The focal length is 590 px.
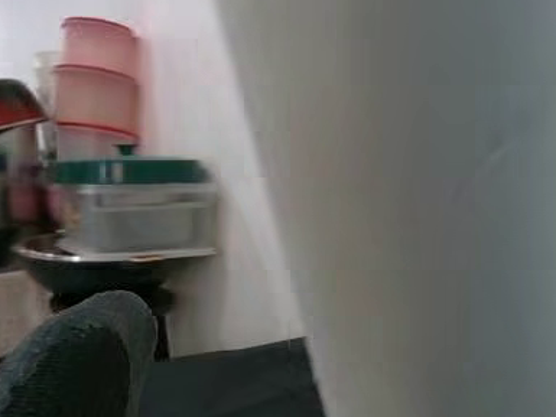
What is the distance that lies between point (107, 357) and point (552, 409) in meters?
0.055

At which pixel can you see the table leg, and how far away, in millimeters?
(435,233), 57 millimeters

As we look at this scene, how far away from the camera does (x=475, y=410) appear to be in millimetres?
61

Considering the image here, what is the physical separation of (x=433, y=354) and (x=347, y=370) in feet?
0.038

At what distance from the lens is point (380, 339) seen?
0.205 feet

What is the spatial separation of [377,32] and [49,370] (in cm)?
5.3

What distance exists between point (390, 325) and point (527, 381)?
1.6 centimetres

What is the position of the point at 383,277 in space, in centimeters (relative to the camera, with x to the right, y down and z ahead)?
(1.1, 0.7, 6.0)

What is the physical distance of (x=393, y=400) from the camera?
0.064m

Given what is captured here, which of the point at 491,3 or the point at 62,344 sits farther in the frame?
the point at 62,344

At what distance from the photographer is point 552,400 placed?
0.062 m

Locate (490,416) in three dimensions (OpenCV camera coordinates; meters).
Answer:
(0.023, 0.022, 0.061)

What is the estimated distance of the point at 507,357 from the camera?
2.34 inches

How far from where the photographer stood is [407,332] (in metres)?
0.060

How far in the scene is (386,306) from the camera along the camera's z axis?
61 millimetres

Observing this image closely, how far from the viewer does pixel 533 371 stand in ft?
0.198
